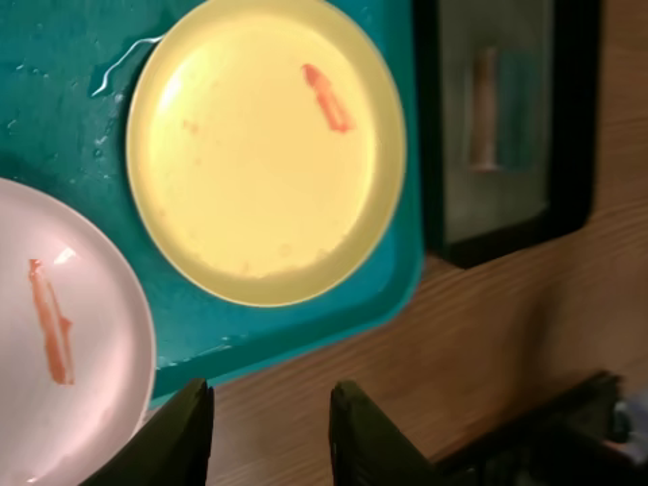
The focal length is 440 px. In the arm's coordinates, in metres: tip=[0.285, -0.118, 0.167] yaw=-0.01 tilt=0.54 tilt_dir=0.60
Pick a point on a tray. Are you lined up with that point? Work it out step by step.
Tray: at (22, 122)
Going straight down, the gripper lands at: (134, 257)
Error right in the picture ≈ -0.052 m
Error up in the picture ≈ 0.072 m
Picture right, in the arm's axes = (cos(yaw), sin(yaw)) = (cos(-0.01), sin(-0.01)) = (1.000, -0.010)
Picture up, in the arm's axes = (-sin(yaw), cos(yaw)) = (0.010, 1.000)
Move = error right * picture right + error up * picture up = -0.052 * (1.000, -0.010) + 0.072 * (0.010, 1.000) = (-0.051, 0.073) m
New position = tip + move = (0.285, -0.118) + (-0.051, 0.073) = (0.234, -0.045) m
Length of the move = sqrt((-0.051)^2 + 0.073^2) = 0.089 m
Lined up (within 0.02 m)? 0.089 >= 0.02, so no
